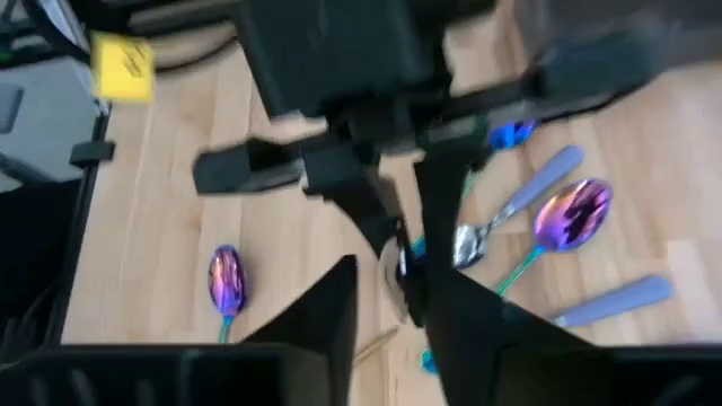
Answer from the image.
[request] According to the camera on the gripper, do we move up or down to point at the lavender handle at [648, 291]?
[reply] down
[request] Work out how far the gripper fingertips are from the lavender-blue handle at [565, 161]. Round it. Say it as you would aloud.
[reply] eleven inches
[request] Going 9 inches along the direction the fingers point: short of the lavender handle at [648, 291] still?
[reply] nope
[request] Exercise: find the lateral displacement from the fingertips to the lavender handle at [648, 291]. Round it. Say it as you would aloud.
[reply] eight inches right
